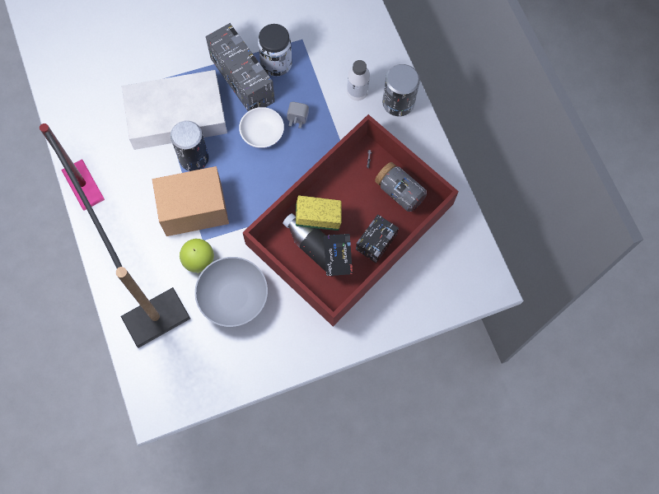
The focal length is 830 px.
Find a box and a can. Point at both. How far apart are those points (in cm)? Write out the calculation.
Box: at (189, 201), depth: about 171.8 cm
Can: at (189, 146), depth: about 172.4 cm
Difference in the image plane: about 11.5 cm
Depth difference = 172.4 - 171.8 = 0.6 cm
Total distance = sqrt(difference in the image plane^2 + depth difference^2) = sqrt(11.5^2 + 0.6^2) = 11.5 cm
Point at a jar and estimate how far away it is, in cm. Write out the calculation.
Location: (400, 187)
Edges: (381, 170), (420, 203)
Span in the image = sqrt((420 - 381)^2 + (203 - 170)^2) = 51 px
Real span: about 10.9 cm
Distance = focal length * real span / span in the image = 830 * 10.9 / 51 = 177.4 cm
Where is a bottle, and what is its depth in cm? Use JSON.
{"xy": [358, 81], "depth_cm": 182.3}
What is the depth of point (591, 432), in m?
2.602
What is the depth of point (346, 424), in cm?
260.0
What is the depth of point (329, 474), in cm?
255.1
